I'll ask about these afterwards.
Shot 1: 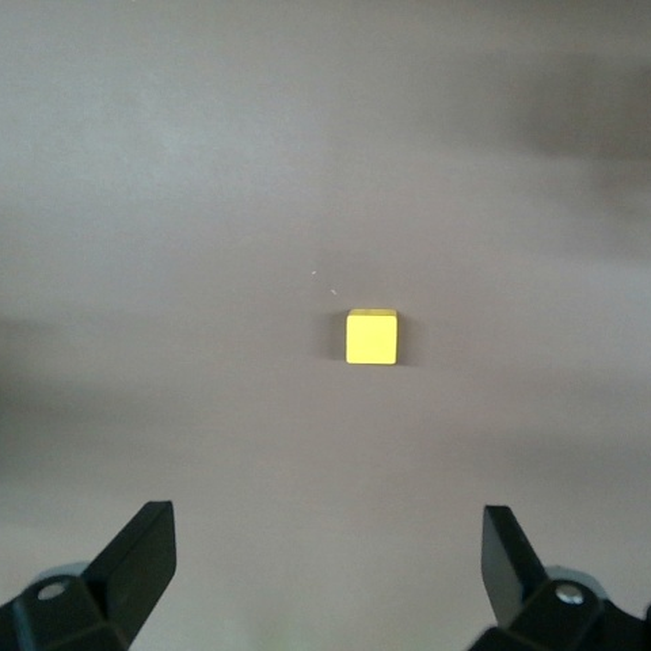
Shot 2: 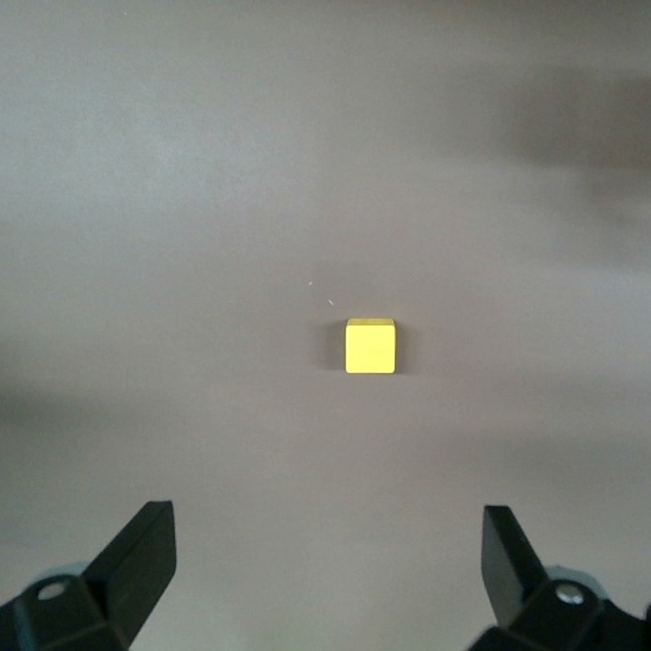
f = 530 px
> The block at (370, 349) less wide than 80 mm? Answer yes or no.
yes
